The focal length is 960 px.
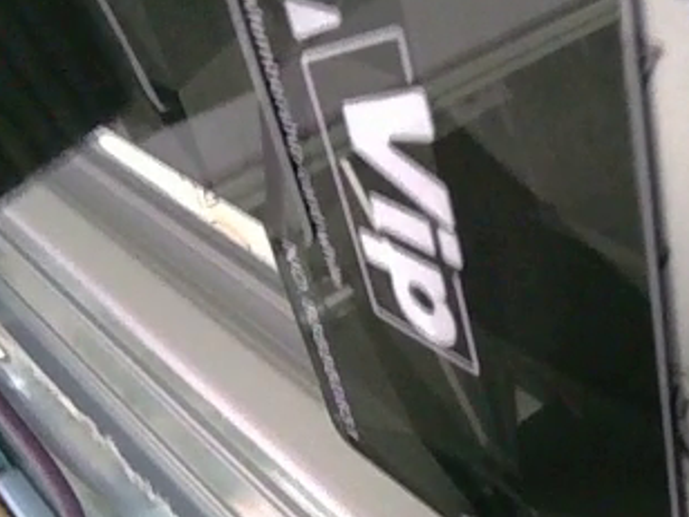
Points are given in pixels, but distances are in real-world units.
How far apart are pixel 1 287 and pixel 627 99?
255 mm

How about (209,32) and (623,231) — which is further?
(209,32)

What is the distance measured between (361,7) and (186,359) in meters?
0.105

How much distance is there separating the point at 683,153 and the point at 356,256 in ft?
0.139

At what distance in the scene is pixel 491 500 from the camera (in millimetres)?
91

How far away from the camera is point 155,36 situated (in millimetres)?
100

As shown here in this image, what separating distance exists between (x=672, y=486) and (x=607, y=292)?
0.63 inches

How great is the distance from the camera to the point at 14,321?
290mm

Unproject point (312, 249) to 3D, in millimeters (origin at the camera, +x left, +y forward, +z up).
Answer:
(3, 95, 1)

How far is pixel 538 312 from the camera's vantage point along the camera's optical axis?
0.221 ft

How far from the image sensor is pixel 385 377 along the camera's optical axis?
0.097 metres

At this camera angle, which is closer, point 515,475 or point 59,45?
point 59,45

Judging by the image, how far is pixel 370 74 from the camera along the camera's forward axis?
7.0 centimetres

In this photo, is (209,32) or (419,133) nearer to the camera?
(419,133)

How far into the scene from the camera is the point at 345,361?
0.341 feet

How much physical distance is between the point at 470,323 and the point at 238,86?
1.22 inches

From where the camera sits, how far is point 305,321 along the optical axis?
10.7 centimetres

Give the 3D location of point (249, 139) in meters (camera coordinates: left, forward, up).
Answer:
(0.008, 0.094, 0.011)

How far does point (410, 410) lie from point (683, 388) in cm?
4.1

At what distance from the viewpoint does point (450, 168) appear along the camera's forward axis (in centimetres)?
6.7

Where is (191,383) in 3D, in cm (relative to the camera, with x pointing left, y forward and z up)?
(2.3, 16.3, -2.0)
